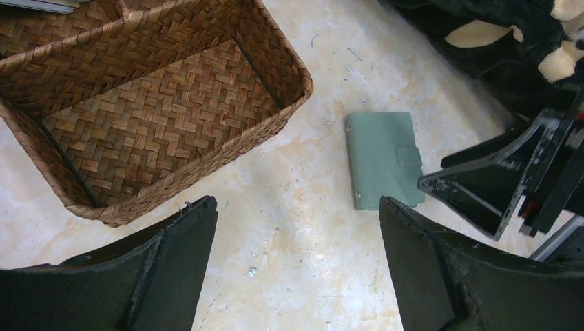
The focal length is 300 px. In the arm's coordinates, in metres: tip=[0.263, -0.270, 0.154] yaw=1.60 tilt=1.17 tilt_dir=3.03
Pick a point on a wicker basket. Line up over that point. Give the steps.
Wicker basket: at (151, 96)
Spot straight below the gripper: (249, 226)
Offset right in the image ≈ -0.097 m
Offset up in the image ≈ 0.113 m
Image right, in the arm's axes = (cos(yaw), sin(yaw)) = (cos(1.60), sin(1.60)) = (-0.029, 1.000)
Image up, in the arm's axes = (-sin(yaw), cos(yaw)) = (-1.000, -0.029)
Move = offset right * image right + offset up * image up = -0.097 * (-0.029, 1.000) + 0.113 * (-1.000, -0.029) = (-0.110, -0.100) m
New position = tip + move = (0.263, -0.270) + (-0.110, -0.100) = (0.153, -0.370) m
Distance to move = sqrt((-0.110)^2 + (-0.100)^2) = 0.149 m
Lined up before moving (within 0.02 m)? 0.149 >= 0.02, so no
